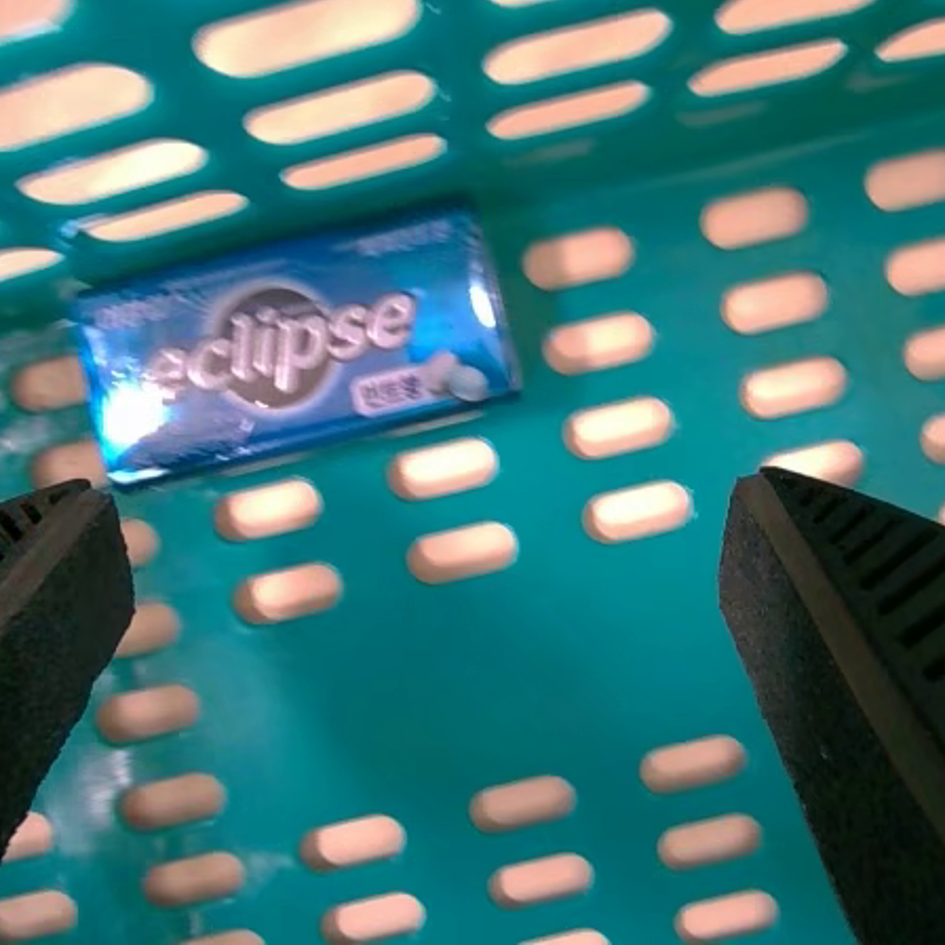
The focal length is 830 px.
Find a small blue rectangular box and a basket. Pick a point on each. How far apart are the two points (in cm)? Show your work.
Small blue rectangular box: at (275, 349), depth ≈ 14.7 cm
Basket: at (808, 186), depth ≈ 16.8 cm
Offset across the image ≈ 11.0 cm
Depth offset = 16.8 - 14.7 = 2.1 cm
Distance = √(offset across the image² + depth offset²) = √(11.0² + 2.1²) = 11.2 cm
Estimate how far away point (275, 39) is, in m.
0.097
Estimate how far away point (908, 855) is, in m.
0.066
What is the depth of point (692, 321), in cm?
16.9
